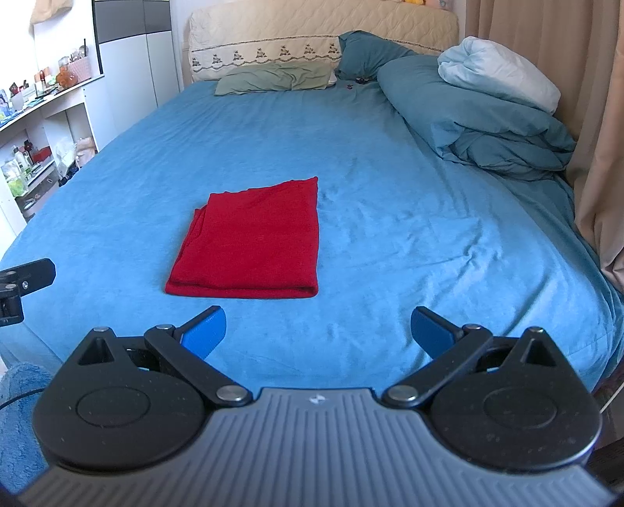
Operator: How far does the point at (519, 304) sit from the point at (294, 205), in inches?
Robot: 17.3
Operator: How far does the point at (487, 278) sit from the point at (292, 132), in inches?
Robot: 29.2
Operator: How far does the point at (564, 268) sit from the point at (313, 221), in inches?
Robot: 21.4
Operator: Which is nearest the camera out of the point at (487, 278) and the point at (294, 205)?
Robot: point at (487, 278)
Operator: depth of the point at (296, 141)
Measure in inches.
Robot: 33.0
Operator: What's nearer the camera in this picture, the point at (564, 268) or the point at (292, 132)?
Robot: point at (564, 268)
